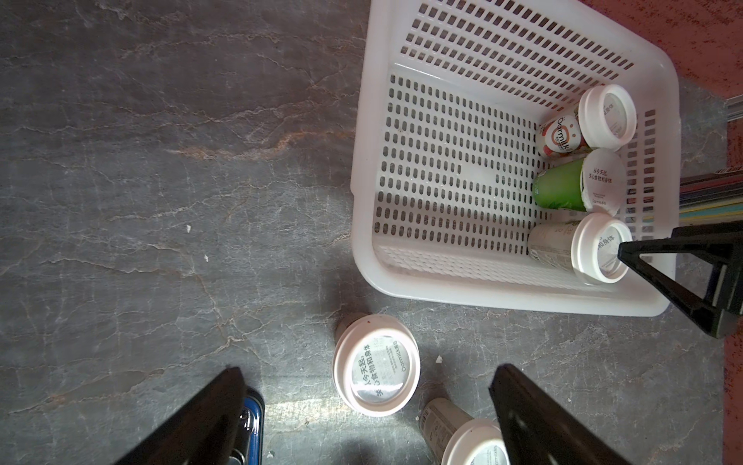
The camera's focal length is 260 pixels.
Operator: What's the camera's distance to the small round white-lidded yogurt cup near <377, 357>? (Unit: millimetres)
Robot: 213 mm
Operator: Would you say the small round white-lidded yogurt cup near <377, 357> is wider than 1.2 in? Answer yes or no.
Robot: yes
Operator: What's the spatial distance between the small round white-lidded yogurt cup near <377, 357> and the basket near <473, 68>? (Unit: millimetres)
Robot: 306 mm
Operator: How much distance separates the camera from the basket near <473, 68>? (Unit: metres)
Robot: 0.300 m
